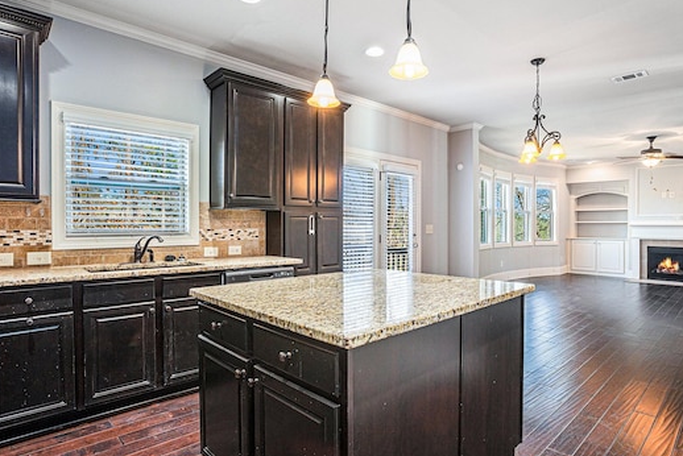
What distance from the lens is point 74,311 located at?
275 centimetres

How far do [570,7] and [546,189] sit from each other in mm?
8056

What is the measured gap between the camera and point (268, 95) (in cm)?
394

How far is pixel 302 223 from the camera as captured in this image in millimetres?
4249

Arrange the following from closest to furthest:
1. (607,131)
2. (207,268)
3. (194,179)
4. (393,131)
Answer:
(207,268), (194,179), (393,131), (607,131)

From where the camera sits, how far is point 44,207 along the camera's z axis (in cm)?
317

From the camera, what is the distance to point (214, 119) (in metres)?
3.89

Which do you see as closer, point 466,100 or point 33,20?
point 33,20

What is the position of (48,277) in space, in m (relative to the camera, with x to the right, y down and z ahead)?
(-1.76, 0.30, 2.66)

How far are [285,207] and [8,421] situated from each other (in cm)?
246

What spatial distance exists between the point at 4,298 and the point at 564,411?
11.7 ft

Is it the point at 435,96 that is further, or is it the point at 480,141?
the point at 480,141

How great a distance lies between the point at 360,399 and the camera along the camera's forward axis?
1.33 metres

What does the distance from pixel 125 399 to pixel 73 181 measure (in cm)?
164

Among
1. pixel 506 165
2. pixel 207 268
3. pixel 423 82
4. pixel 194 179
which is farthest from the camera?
pixel 506 165

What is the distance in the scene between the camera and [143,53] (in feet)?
11.8

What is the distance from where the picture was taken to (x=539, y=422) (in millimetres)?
2632

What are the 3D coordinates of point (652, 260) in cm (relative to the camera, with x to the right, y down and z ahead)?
(708, 74, 903)

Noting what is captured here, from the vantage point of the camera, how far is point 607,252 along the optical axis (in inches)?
389

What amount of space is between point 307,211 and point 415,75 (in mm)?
2324

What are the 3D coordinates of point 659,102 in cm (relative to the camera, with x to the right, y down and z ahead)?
(410, -162, 511)

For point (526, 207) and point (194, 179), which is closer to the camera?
point (194, 179)

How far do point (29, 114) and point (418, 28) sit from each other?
9.29 feet
